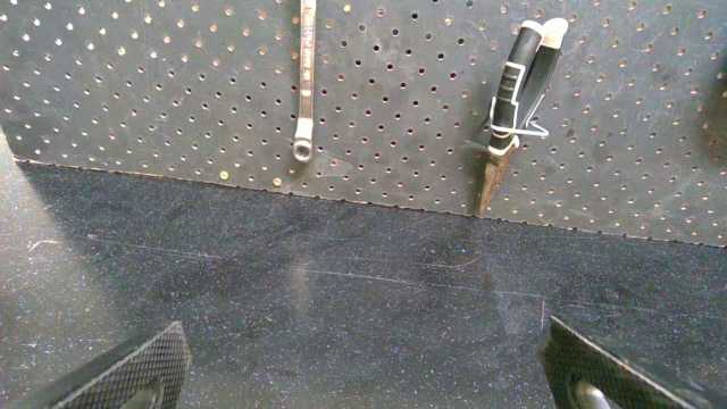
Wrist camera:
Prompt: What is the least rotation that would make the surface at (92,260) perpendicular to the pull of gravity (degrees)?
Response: 0

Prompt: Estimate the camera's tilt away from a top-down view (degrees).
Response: 54

